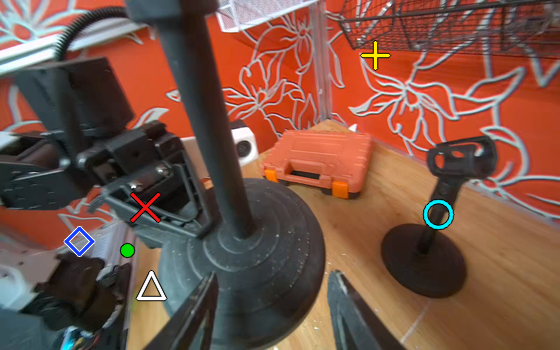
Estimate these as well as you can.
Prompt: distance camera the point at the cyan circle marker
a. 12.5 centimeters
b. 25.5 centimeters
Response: b

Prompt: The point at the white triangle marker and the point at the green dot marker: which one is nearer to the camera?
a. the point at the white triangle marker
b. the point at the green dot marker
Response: a

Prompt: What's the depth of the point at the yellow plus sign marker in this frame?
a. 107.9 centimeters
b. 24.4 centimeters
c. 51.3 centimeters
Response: c

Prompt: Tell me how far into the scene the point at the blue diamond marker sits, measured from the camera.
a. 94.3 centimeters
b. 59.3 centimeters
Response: b

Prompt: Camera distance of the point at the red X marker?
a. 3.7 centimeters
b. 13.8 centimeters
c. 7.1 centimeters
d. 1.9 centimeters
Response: b

